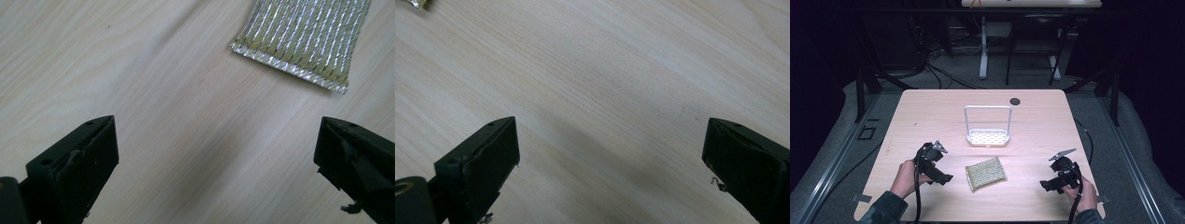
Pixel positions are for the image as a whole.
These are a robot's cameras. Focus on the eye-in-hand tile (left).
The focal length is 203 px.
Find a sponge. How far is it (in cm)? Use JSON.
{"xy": [302, 37], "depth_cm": 16.5}
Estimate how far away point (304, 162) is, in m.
0.16
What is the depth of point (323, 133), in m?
0.08
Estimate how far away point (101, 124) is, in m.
0.08
